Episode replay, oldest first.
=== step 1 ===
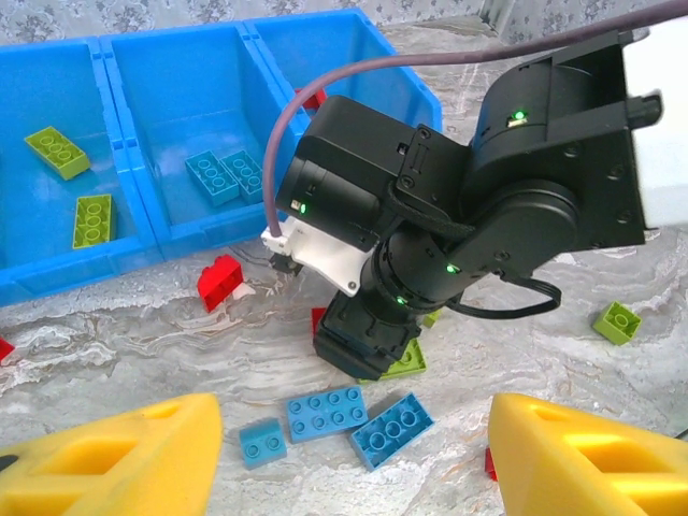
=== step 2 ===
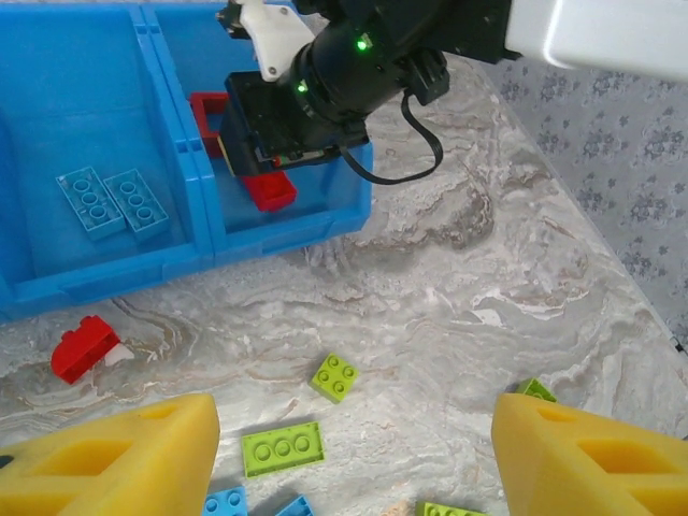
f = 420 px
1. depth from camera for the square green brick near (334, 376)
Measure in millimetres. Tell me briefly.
Roughly 367 millimetres from the viewpoint.
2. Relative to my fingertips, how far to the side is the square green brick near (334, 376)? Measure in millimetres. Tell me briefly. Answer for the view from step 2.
16 millimetres left, more or less.
